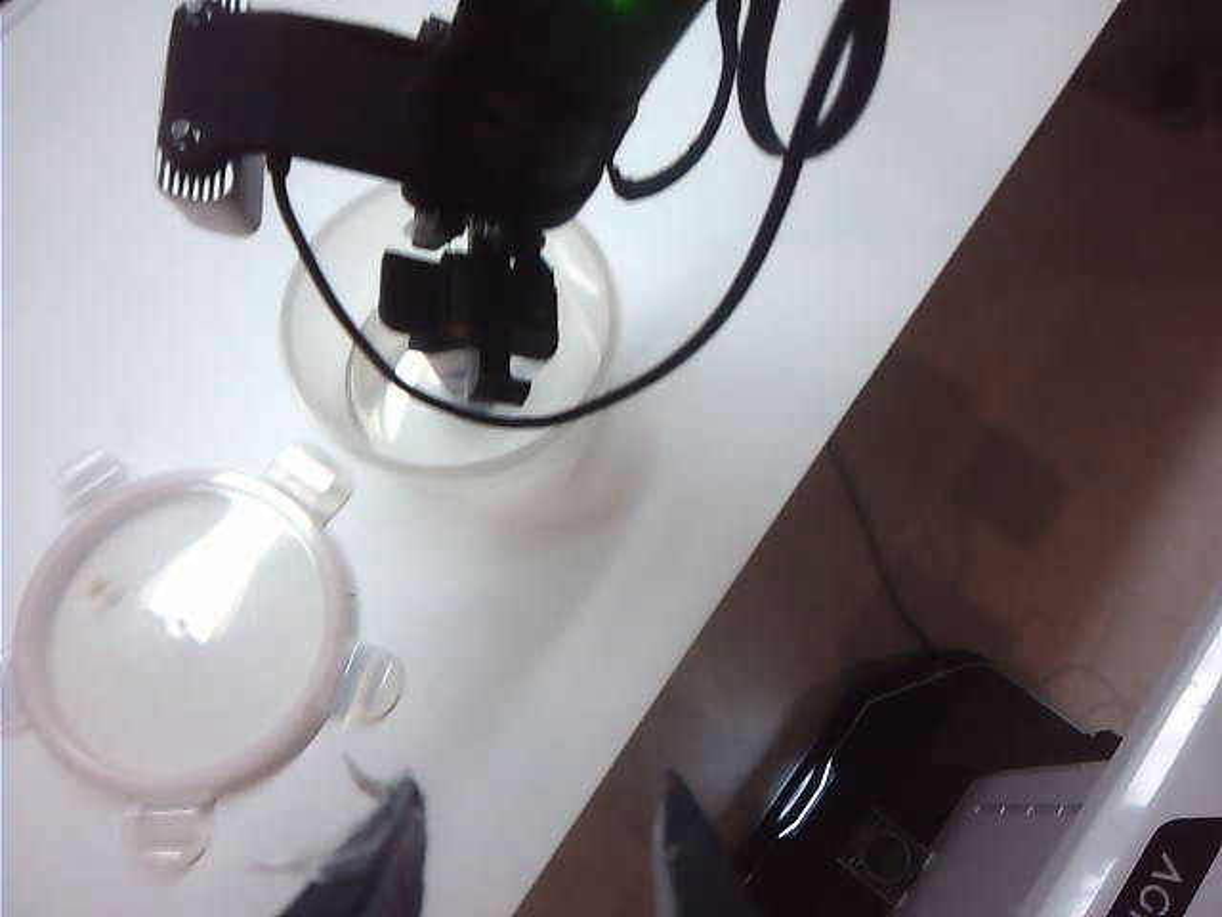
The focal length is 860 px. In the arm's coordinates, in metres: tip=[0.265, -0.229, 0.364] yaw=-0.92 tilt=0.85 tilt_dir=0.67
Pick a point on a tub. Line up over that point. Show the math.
Tub: pixel (424, 436)
Going straight down, the gripper lands at: (634, 777)
Gap right in the image ≈ -0.107 m
Gap up in the image ≈ 0.170 m
Image right, in the arm's axes = (cos(yaw), sin(yaw)) = (cos(-0.92), sin(-0.92)) = (0.606, -0.796)
Image up, in the arm's axes = (-sin(yaw), cos(yaw)) = (0.796, 0.606)
Move = gap right * image right + gap up * image up = -0.107 * (0.606, -0.796) + 0.170 * (0.796, 0.606) = (0.070, 0.188) m
Goal = tip + move = (0.265, -0.229) + (0.070, 0.188) = (0.335, -0.041) m
Length of the move = sqrt(0.070^2 + 0.188^2) = 0.201 m
Lined up already (within 0.02 m)? 0.201 >= 0.02, so no
